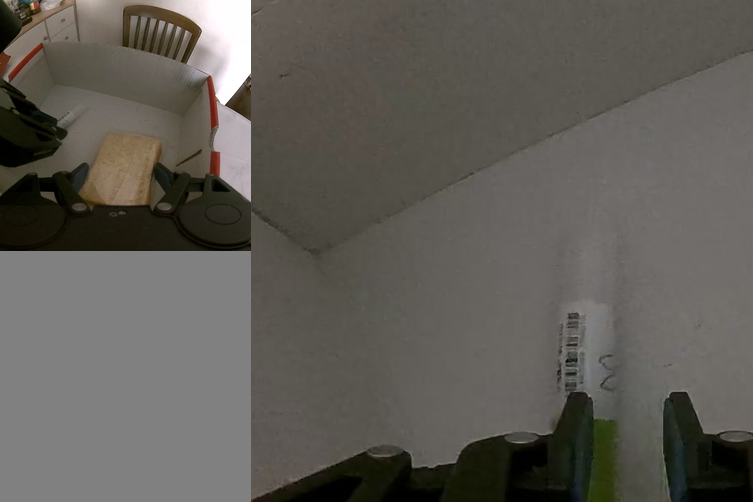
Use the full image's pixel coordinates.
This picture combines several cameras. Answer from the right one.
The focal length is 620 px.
The camera sees the white tube located at (587, 338) at a depth of 7.2 inches.
The straight-line distance between the white cardboard box located at (550, 39) and the white tube located at (587, 338) is 3.5 inches.
The vector from the spot at (443, 408) to the spot at (559, 10) has a length of 5.1 inches.
